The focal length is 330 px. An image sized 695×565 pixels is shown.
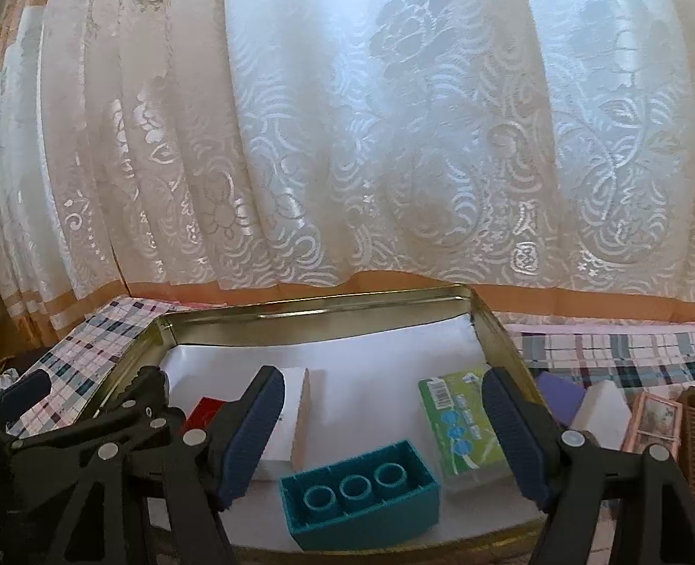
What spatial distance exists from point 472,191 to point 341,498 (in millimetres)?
230

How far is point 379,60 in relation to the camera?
0.784 ft

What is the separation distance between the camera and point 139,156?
1.065ft

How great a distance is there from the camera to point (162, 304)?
409mm

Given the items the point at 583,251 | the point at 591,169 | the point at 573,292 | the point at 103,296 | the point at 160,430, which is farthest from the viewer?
the point at 103,296

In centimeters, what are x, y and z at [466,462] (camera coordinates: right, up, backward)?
(5.6, -8.8, -13.4)

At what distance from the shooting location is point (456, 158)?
23.5cm

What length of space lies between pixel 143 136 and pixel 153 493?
0.39 m

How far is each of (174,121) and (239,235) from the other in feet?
0.49

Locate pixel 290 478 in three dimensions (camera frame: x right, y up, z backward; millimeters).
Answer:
(-27, -86, -125)

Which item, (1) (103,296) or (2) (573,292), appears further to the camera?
(1) (103,296)

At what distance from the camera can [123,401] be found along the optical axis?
11.7 cm

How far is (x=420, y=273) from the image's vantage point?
0.31 m

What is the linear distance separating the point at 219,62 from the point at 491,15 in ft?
0.78

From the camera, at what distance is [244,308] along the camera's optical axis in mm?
280

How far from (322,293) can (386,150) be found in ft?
0.49

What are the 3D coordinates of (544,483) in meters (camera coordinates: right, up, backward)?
(0.045, -0.048, -0.056)

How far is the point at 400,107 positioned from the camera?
0.808ft

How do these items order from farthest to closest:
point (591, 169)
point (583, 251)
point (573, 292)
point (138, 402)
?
1. point (573, 292)
2. point (583, 251)
3. point (591, 169)
4. point (138, 402)

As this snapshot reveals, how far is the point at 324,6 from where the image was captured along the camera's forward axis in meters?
0.22

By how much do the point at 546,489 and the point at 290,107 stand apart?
290mm

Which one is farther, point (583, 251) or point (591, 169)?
point (583, 251)

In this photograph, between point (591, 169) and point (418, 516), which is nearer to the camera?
point (418, 516)
